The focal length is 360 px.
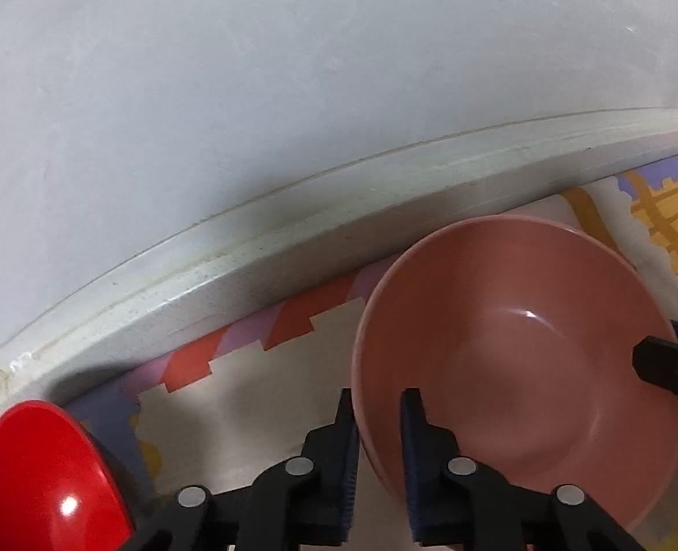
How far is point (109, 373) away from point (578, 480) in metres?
0.22

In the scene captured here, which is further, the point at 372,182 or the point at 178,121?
the point at 372,182

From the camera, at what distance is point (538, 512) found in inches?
2.15

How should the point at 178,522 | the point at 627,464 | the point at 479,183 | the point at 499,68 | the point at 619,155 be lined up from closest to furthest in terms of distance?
the point at 178,522
the point at 627,464
the point at 499,68
the point at 479,183
the point at 619,155

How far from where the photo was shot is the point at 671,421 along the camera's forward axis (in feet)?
0.26

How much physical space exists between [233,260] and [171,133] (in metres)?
0.06

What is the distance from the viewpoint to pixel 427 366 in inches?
5.41

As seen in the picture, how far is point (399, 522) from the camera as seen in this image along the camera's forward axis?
11.3cm

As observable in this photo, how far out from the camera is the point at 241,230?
144mm

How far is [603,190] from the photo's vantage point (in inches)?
7.64

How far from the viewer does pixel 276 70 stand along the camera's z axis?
10.1 cm

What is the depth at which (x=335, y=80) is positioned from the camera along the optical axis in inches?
4.44

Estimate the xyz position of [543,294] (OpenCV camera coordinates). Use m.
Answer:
(0.090, 0.007, 0.138)

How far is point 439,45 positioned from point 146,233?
0.13 m

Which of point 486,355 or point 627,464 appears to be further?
point 486,355

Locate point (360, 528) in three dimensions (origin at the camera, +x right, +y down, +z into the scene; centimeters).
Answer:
(0.6, 9.8, 11.2)

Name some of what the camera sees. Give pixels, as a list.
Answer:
- red bowl (47, 500)

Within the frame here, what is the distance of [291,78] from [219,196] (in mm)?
52
